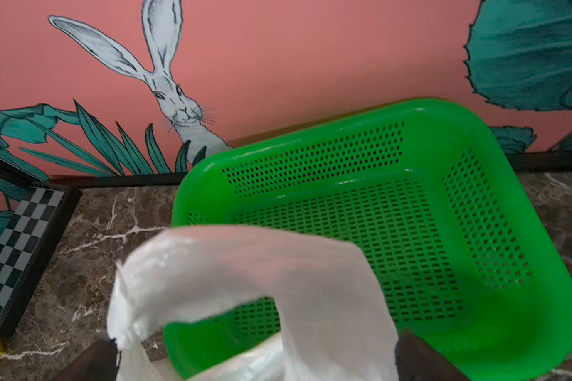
Is the green basket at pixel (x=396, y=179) less than 30cm from where the fingers end? (yes/no) Answer: no
